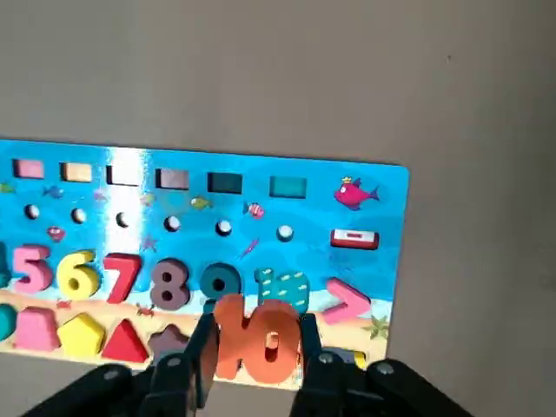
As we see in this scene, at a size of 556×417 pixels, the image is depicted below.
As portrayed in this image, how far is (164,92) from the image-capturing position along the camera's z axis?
0.24 metres

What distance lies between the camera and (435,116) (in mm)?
220

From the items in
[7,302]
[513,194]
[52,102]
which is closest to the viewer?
[513,194]

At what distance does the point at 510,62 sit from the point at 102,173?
0.29m

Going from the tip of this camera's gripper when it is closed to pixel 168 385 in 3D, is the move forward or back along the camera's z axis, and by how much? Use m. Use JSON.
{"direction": "back", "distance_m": 0.061}

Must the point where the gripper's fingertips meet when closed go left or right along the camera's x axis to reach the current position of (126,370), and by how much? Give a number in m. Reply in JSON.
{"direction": "left", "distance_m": 0.040}

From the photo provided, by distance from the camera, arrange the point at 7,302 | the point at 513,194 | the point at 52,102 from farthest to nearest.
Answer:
1. the point at 7,302
2. the point at 52,102
3. the point at 513,194

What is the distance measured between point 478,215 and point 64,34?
315 mm

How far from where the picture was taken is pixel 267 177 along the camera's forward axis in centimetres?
23.7

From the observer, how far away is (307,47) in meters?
0.22

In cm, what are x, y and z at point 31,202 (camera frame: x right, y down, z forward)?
(-19.2, -0.6, 25.8)

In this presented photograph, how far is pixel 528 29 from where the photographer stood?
205 millimetres

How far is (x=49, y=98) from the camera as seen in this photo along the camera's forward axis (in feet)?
0.81

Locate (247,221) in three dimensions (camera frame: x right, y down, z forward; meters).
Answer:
(-0.023, 0.008, 0.244)

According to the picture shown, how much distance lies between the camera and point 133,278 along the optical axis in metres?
0.26

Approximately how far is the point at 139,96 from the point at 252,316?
17.9 cm

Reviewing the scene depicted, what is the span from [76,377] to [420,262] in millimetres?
300

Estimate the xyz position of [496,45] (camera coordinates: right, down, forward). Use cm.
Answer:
(13.6, -10.3, 20.9)

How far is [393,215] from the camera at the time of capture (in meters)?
0.23

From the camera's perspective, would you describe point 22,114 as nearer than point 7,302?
Yes

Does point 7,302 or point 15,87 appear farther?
point 7,302

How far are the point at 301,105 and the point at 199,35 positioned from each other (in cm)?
8.4

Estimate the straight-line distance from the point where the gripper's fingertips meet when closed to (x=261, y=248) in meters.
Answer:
0.10

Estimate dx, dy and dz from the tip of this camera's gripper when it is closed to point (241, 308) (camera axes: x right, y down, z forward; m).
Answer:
(-0.009, -0.010, -0.005)

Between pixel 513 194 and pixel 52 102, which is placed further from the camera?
pixel 52 102

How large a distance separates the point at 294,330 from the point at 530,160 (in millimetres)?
193

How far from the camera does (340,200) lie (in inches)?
9.24
